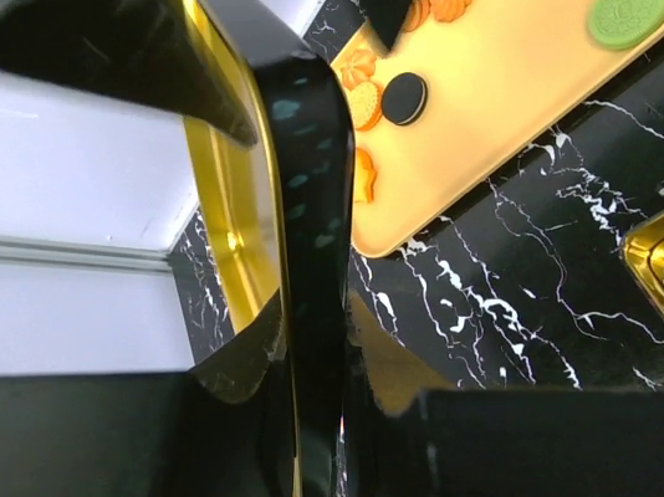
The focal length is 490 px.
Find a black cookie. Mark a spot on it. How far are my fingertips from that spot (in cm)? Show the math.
Where the fingertips would meet: pixel (322, 299), depth ≈ 14.9 cm
Black cookie: pixel (405, 92), depth ≈ 43.0 cm
Forward = object depth − fingertip depth = 43.0 − 14.9 = 28.1 cm
Right of the fingertips ≈ 7.0 cm
Down from the fingertips ≈ -14.8 cm
Total distance = √(forward² + right² + down²) = √(28.1² + 7.0² + (-14.8)²) = 32.5 cm
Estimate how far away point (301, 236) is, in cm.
8.4
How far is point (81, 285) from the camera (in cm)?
73.2
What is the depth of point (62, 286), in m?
0.712
